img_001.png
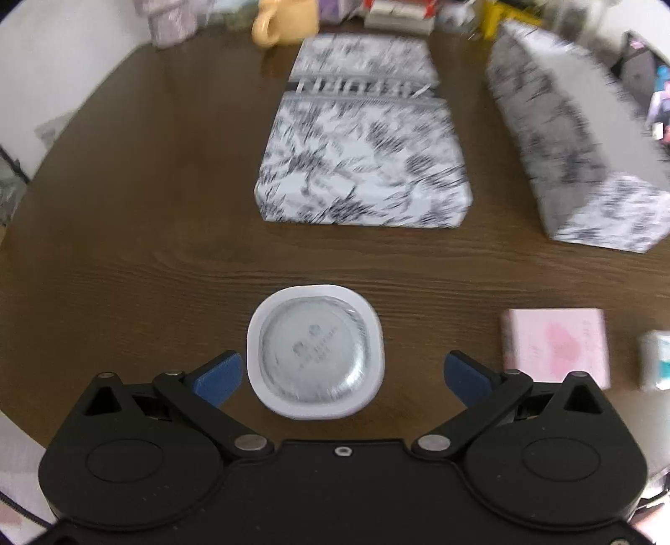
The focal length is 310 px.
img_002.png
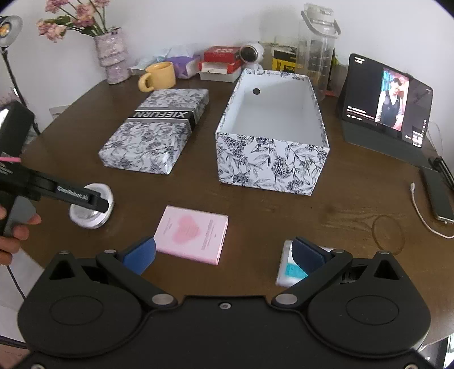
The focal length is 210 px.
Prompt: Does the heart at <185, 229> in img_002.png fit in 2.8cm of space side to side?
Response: No

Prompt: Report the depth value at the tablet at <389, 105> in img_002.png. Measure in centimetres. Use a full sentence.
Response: The scene depth at the tablet at <389, 105> in img_002.png is 40.0cm.

